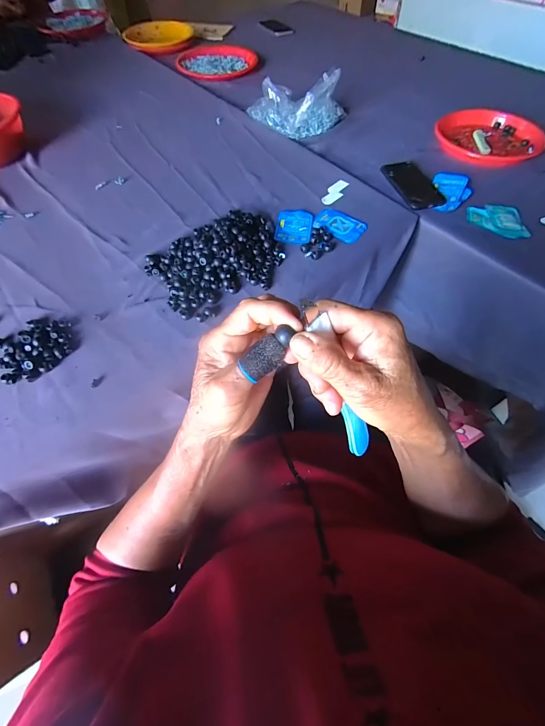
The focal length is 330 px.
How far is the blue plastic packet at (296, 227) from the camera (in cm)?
61.7
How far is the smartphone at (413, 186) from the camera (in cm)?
69.3
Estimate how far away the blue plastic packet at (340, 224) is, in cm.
62.2
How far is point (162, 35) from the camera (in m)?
1.15
